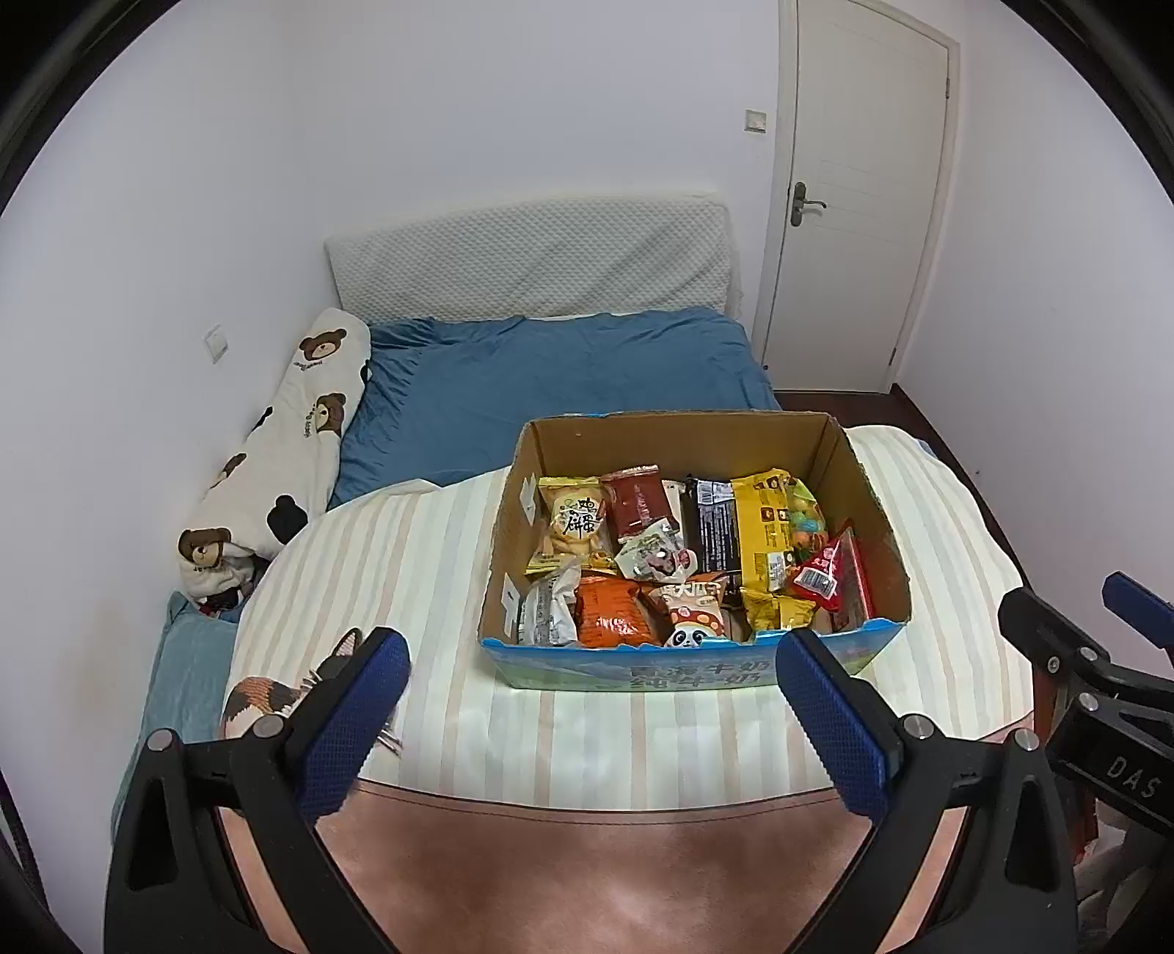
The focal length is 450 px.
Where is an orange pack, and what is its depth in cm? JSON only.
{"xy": [609, 612], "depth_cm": 38.9}
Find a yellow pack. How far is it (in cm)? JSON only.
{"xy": [761, 537], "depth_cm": 42.6}
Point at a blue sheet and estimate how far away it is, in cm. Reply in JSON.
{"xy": [551, 381], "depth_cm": 130.2}
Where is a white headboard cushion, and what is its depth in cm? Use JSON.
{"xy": [527, 258], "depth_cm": 147.5}
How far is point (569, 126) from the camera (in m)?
1.175
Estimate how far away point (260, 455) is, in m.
0.973
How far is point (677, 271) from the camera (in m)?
1.523
